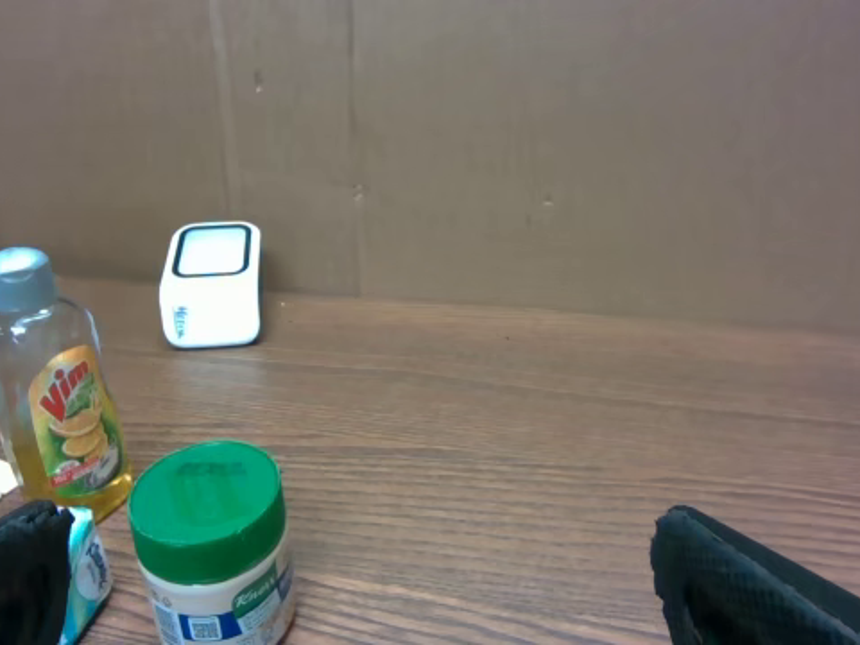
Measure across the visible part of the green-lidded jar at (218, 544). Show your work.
True size ≈ 5.9 cm
Edges: (139, 553), (285, 537)
Size in the image = √((285 − 139)² + (553 − 537)²) = 147 px
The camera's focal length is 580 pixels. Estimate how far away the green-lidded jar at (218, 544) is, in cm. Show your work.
Depth = focal length × true size ÷ size in the image = 580 × 5.9 ÷ 147 = 23.3 cm
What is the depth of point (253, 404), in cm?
46.2
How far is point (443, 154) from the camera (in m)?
0.573
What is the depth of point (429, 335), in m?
0.565
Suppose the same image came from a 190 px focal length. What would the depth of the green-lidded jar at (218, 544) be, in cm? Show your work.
Depth = focal length × true size ÷ size in the image = 190 × 5.9 ÷ 147 = 7.6 cm
